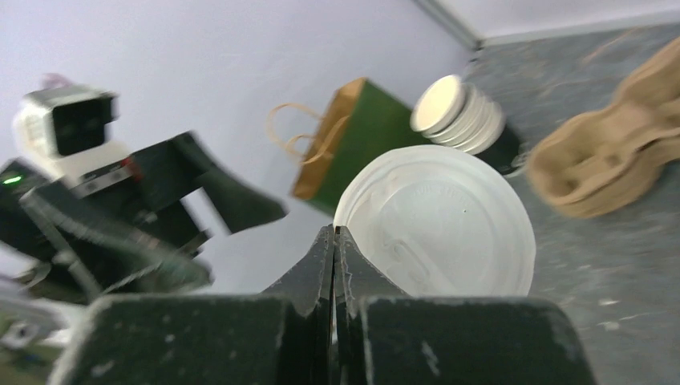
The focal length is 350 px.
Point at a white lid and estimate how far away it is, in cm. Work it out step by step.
Pixel: (431, 212)
Edges: (334, 220), (528, 220)
Size in the image = 528 - 334 = 194 px
Actual size: about 8.5 cm
Depth = focal length * actual size / size in the image = 350 * 8.5 / 194 = 15.3 cm
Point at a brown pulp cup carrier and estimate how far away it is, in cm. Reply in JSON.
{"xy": [596, 164], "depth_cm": 40.3}
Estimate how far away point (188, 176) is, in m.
0.306
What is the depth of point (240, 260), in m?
0.866
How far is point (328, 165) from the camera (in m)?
0.518
